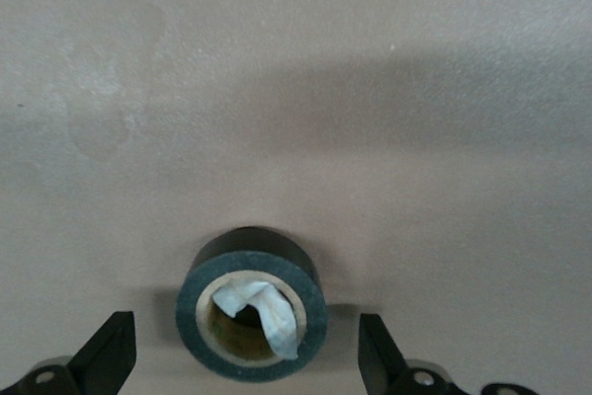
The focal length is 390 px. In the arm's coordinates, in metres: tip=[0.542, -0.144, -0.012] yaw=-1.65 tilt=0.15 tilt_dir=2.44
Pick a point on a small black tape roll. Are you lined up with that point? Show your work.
Small black tape roll: pixel (231, 346)
Spot straight below the gripper: (246, 340)
Error right in the image ~ -0.002 m
Error up in the image ~ 0.012 m
Image right, in the arm's axes = (cos(yaw), sin(yaw)) = (cos(-1.65), sin(-1.65)) = (-0.079, -0.997)
Image up, in the arm's axes = (-sin(yaw), cos(yaw)) = (0.997, -0.079)
Move = error right * image right + error up * image up = -0.002 * (-0.079, -0.997) + 0.012 * (0.997, -0.079) = (0.012, 0.001) m
Target = tip + move = (0.542, -0.144) + (0.012, 0.001) = (0.554, -0.143) m
Length of the move = sqrt(0.012**2 + 0.001**2) = 0.012 m
Lined up (within 0.02 m)? 0.012 < 0.02, so yes
